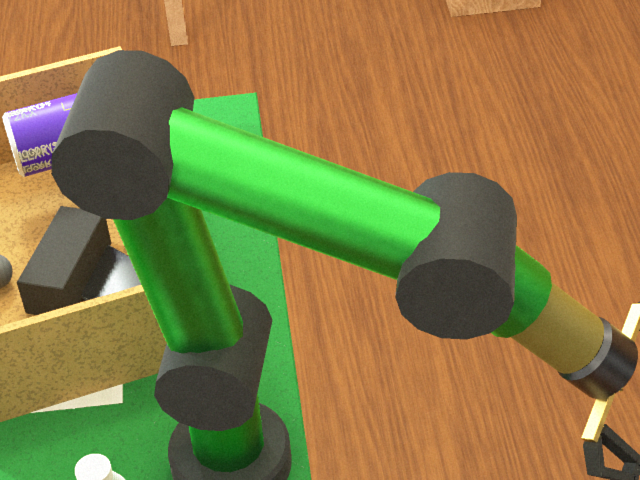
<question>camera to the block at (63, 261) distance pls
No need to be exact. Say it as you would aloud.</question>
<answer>five feet</answer>
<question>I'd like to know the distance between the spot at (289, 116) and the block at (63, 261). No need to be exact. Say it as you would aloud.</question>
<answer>six feet</answer>
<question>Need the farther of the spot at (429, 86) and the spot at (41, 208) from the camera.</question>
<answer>the spot at (429, 86)</answer>
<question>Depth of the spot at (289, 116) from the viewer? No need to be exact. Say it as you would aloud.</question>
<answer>ten feet</answer>
